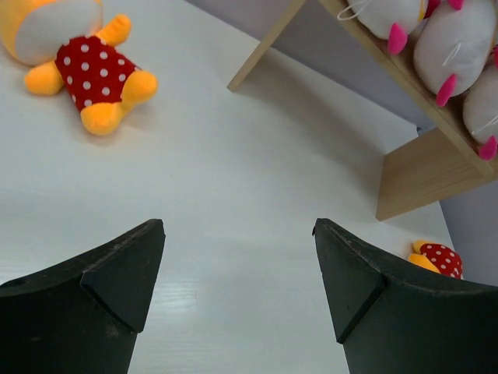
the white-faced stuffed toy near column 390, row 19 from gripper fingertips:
337 mm
